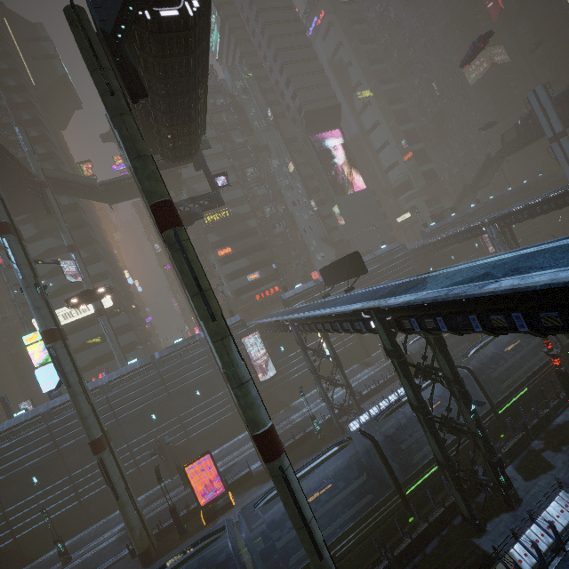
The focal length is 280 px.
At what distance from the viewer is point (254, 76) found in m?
61.5

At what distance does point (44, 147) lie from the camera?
4528cm

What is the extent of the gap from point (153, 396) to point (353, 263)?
1110 inches

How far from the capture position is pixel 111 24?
11367 millimetres

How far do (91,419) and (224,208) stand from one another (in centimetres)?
3773

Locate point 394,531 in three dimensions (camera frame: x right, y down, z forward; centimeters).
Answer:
(594, 1334, 1538)

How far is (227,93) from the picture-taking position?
6053 centimetres

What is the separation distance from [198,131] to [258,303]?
34.3 m

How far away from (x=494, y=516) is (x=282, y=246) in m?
48.4

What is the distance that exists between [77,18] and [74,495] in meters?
40.9

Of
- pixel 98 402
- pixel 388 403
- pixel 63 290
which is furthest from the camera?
pixel 63 290

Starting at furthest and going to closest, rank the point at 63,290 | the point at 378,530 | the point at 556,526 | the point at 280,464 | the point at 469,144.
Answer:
the point at 469,144 → the point at 63,290 → the point at 378,530 → the point at 556,526 → the point at 280,464

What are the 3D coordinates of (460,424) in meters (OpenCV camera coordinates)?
(8.69, 6.93, 14.09)

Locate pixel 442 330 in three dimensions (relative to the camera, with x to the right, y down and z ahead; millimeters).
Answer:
(5820, 1689, 10492)

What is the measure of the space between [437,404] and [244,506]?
1724 cm

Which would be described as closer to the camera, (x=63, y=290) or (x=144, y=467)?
(x=144, y=467)

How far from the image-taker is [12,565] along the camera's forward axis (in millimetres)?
28422

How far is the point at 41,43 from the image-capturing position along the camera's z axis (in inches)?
2020

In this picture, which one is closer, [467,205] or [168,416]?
[168,416]

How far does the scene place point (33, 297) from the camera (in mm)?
21594

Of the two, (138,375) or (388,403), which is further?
(138,375)

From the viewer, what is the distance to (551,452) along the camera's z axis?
15.9 m

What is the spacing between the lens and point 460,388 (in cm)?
1454
